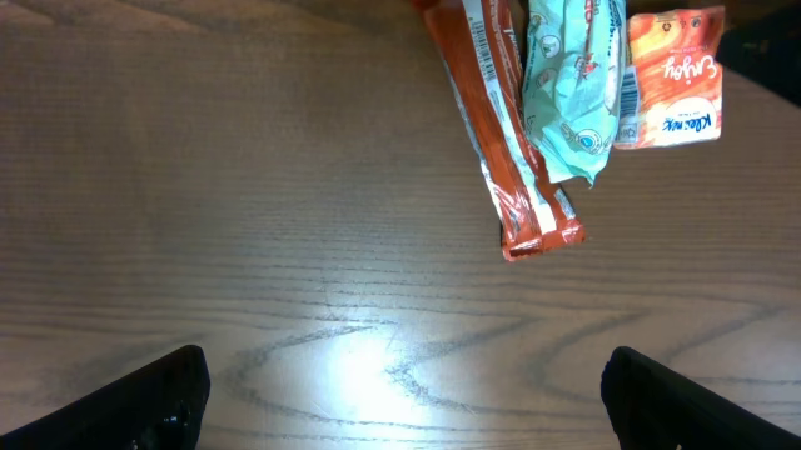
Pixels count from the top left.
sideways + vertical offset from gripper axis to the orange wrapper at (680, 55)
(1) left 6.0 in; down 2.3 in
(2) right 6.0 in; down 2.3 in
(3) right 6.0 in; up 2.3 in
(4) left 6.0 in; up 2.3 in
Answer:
(3)
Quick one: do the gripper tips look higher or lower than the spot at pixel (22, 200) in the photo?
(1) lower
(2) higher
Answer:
(1)
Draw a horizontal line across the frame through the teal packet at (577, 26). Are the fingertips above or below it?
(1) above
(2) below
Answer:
(2)
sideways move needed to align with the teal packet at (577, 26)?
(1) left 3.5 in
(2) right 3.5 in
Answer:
(2)
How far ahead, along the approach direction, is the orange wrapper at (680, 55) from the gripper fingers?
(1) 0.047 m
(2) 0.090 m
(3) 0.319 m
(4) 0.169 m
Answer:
(4)
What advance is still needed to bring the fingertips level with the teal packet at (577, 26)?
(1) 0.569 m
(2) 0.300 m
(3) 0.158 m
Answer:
(3)
